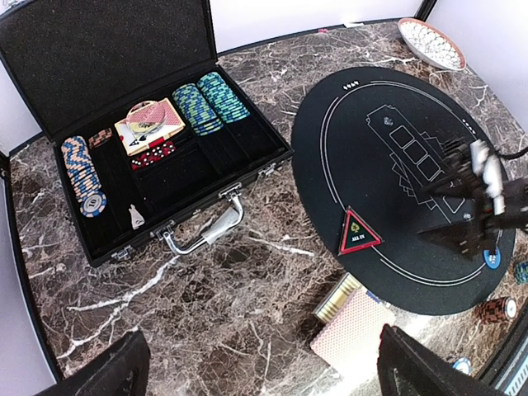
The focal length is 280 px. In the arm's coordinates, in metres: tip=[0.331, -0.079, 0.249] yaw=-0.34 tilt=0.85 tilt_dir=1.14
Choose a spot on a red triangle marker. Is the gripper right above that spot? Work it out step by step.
Red triangle marker: pixel (360, 237)
Going straight down, the gripper lands at: (241, 330)
Offset right in the picture ≈ 0.156 m
Offset up in the picture ≈ 0.113 m
Picture right, in the arm's axes = (cos(yaw), sin(yaw)) = (cos(-0.34), sin(-0.34)) = (0.943, -0.333)
Picture up, in the arm's axes = (-sin(yaw), cos(yaw)) = (0.333, 0.943)
Move = offset right × picture right + offset up × picture up = 0.156 × (0.943, -0.333) + 0.113 × (0.333, 0.943) = (0.185, 0.055) m
Goal = tip + move = (0.331, -0.079) + (0.185, 0.055) = (0.516, -0.024) m
Length of the move = √(0.185² + 0.055²) = 0.193 m
Lined up (within 0.02 m)? 0.193 ≥ 0.02, so no
